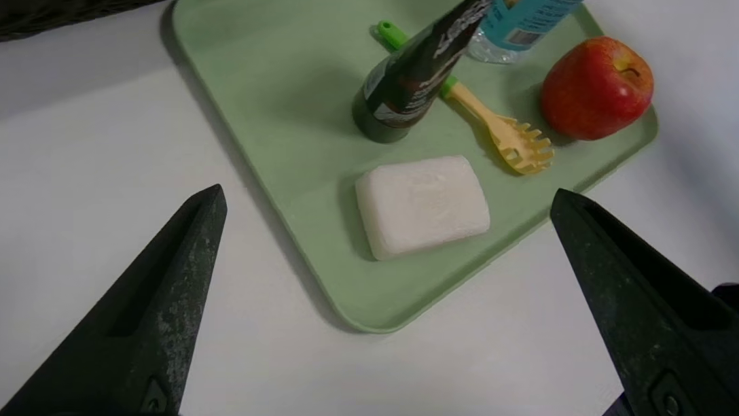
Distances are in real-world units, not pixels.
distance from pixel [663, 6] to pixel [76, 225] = 63.0 cm
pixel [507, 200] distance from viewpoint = 34.9 cm
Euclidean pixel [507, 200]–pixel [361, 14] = 18.9 cm
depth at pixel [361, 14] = 35.5 cm
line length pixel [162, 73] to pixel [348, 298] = 19.0 cm
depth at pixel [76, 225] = 23.8 cm
